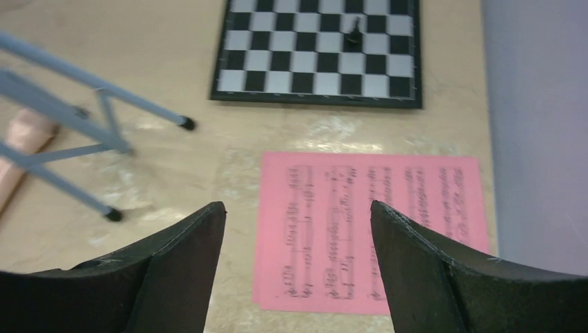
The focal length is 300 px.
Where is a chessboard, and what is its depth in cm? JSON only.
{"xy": [292, 60], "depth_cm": 45.9}
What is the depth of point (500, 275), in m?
0.062
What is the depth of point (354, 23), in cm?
46.3
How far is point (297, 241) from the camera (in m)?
0.414
